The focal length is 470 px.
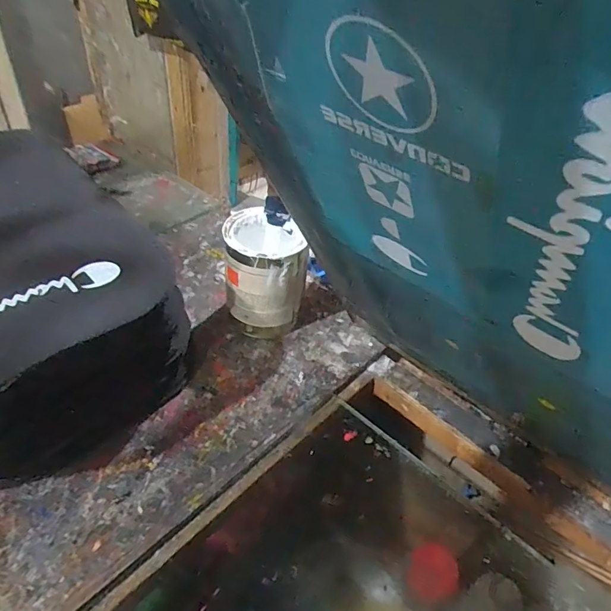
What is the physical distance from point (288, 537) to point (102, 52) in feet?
3.416

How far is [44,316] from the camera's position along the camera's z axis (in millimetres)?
438

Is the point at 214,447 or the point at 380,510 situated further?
the point at 380,510

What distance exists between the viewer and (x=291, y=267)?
0.561 metres

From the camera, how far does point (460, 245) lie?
0.230 metres

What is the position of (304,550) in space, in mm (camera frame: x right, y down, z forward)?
(-2, 454, 868)

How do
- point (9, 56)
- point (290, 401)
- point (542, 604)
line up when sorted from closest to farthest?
1. point (290, 401)
2. point (542, 604)
3. point (9, 56)

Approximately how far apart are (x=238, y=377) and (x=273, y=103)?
0.404 metres

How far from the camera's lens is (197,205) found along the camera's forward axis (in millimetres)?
847

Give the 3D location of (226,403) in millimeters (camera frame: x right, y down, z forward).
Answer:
(-94, 117, 559)

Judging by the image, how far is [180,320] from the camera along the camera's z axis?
20.15 inches

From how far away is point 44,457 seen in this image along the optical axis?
0.451 meters

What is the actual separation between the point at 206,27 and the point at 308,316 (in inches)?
18.89

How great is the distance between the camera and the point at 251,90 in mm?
243

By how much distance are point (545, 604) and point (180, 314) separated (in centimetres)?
79.7

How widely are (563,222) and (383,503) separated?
0.855 m

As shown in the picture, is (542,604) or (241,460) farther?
(542,604)

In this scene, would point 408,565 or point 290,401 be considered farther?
point 408,565

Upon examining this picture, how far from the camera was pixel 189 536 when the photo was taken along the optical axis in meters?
0.456

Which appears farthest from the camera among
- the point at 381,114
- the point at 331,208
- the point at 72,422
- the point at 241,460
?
the point at 241,460

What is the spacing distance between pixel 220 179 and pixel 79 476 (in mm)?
709

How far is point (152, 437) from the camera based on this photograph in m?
0.512

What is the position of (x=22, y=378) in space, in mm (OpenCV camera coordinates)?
(-216, 56, 356)
